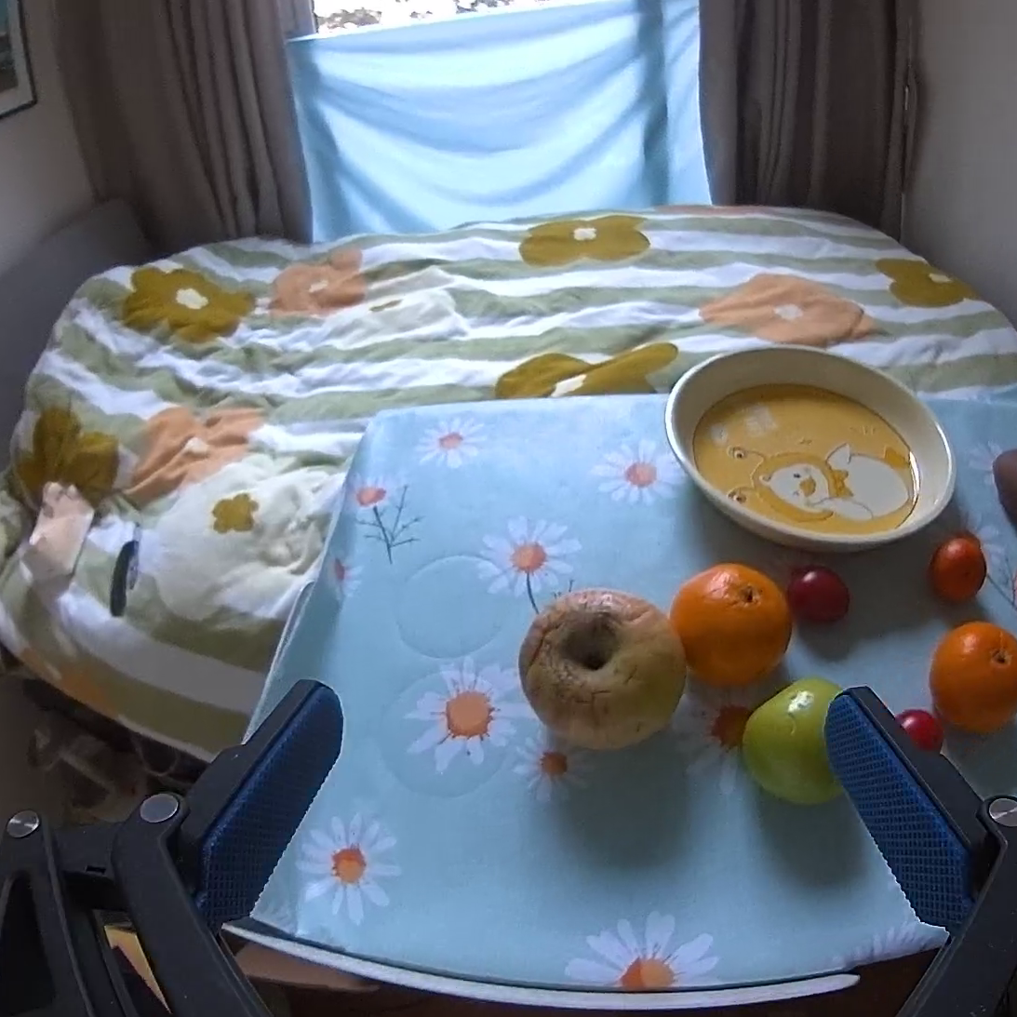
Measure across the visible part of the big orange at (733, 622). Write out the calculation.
Actual span ≈ 5.9 cm
Endpoints: (711, 566), (757, 682)
Span in the image = √((757 − 711)² + (682 − 566)²) = 125 px
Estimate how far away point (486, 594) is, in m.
0.325
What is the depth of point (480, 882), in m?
0.216
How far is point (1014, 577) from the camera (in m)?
0.296
